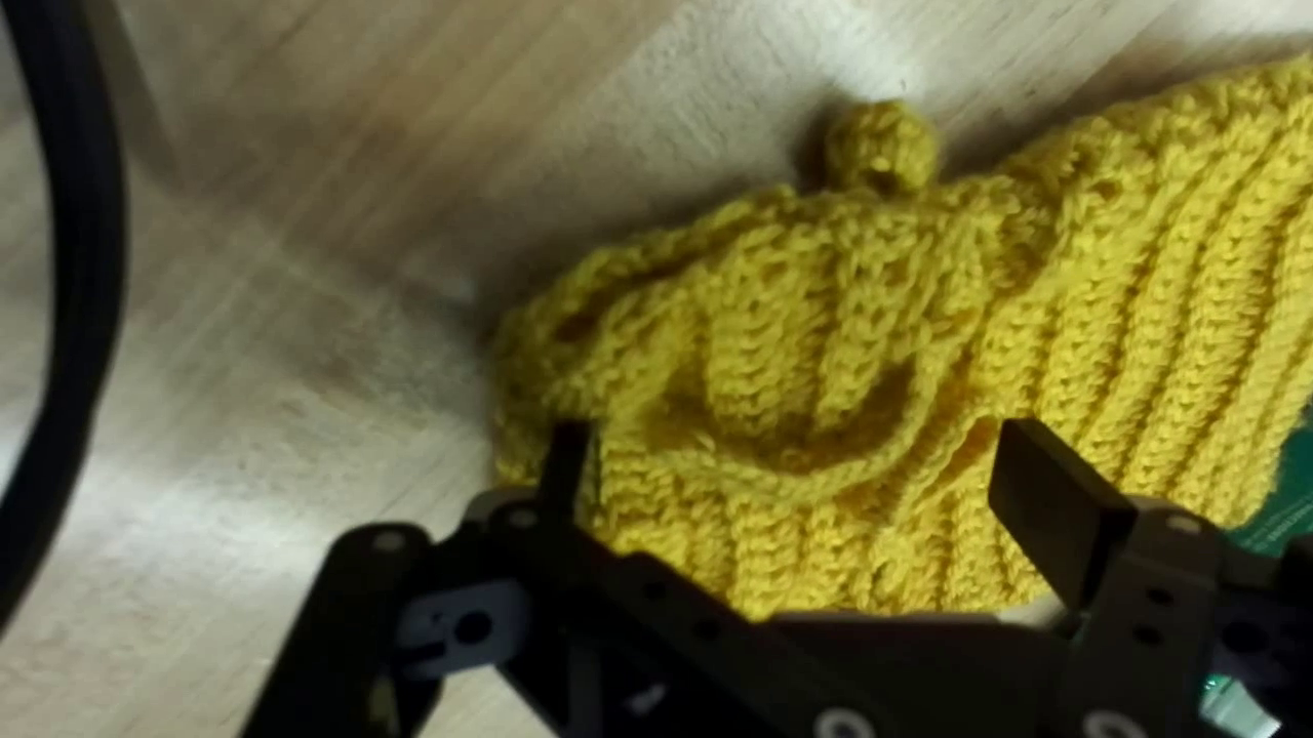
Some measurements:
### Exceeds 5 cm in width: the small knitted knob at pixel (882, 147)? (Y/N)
N

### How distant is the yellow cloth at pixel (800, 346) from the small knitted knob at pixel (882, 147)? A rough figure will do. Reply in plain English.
I'd say 4 cm.

